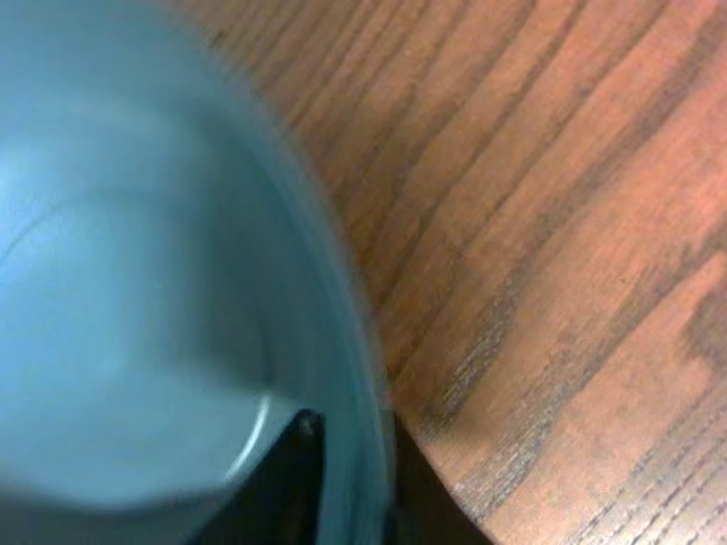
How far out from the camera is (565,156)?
120mm

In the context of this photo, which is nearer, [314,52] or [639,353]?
[639,353]

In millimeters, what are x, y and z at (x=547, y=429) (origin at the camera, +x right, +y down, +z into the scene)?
(44, 37, 118)

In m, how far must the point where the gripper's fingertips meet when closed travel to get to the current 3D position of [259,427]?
0.037

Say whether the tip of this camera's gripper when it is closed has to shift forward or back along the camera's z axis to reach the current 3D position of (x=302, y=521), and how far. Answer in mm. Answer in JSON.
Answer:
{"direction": "back", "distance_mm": 30}

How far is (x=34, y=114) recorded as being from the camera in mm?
121

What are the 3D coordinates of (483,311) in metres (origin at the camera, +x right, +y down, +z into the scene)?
(0.030, 0.010, 0.123)

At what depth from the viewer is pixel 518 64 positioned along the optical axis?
124 mm

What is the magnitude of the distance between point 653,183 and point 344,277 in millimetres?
77

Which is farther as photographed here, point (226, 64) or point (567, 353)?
point (226, 64)

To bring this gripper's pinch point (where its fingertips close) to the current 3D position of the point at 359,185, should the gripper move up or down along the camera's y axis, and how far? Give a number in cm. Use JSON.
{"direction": "up", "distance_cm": 5.8}

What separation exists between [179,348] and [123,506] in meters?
0.044

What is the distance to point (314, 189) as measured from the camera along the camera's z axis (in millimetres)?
134

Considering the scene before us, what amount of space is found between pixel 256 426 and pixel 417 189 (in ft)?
0.240

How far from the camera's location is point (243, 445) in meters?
0.124

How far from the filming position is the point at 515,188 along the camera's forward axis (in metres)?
0.123

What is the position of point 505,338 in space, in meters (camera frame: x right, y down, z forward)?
(0.034, 0.016, 0.121)

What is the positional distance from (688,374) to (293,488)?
9.5 centimetres

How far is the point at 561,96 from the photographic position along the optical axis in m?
0.121

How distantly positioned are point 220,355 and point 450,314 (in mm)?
60

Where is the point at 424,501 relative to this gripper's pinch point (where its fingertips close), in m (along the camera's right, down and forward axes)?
(0.012, -0.006, -0.034)

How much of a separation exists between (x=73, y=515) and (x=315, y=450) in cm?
9.1

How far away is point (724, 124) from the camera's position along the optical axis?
113 mm

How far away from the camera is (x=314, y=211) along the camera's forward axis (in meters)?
0.133
